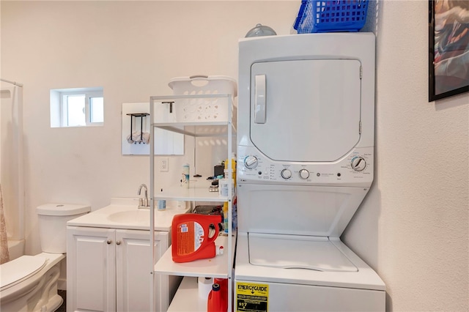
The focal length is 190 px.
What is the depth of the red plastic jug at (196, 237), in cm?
102.5
